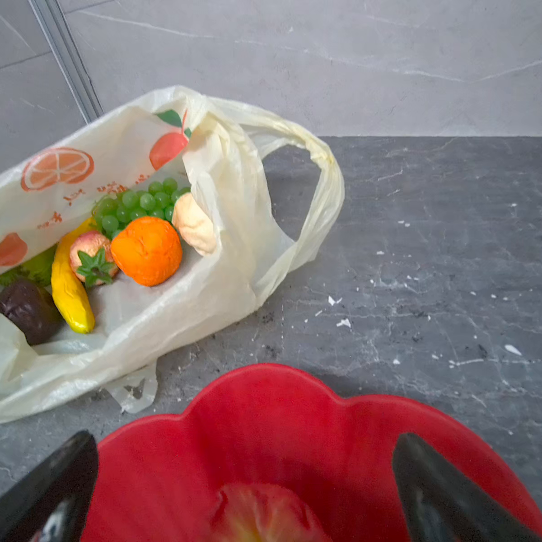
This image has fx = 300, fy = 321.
1. Assuming they are the same real size, which would fill less of this camera's frame, the red apple at <264, 511> or the banana at <71, 290>?
The banana.
2. In a left-right flipped copy of this picture, which side would the red apple at <264, 511> be on relative to the strawberry at <92, 258>, left or right?
Left.
3. With columns numbered from the right edge, is the column shift that would bring the strawberry at <92, 258> to the centre negative or positive?
Negative.
4. If the red apple at <264, 511> and the banana at <71, 290> traded places, would the red apple at <264, 511> then be on the right or left of the banana at <71, 290> in the photo?
Left.
5. Between the banana at <71, 290> and the image centre, which has the larger pixel x-coordinate, the centre or the object?
The centre.
